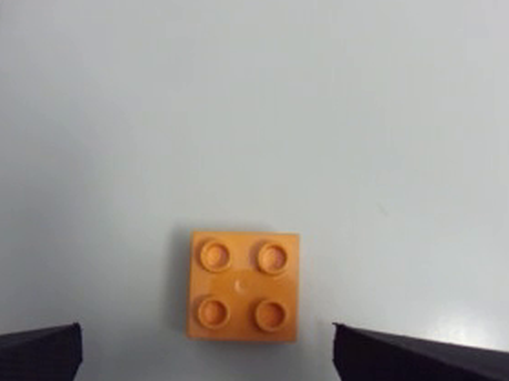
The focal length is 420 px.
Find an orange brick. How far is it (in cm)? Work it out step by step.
Position in the image: (243, 287)
Opposite edges: (189, 285), (298, 288)
Span in pixels = √((298 - 189)² + (288 - 285)²) = 109 px
Actual span ≈ 3.1 cm
Distance = focal length · actual span / span in pixels = 420 · 3.1 / 109 = 11.9 cm
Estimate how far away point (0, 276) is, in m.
0.145
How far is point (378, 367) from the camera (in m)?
0.086
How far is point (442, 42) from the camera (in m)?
0.148
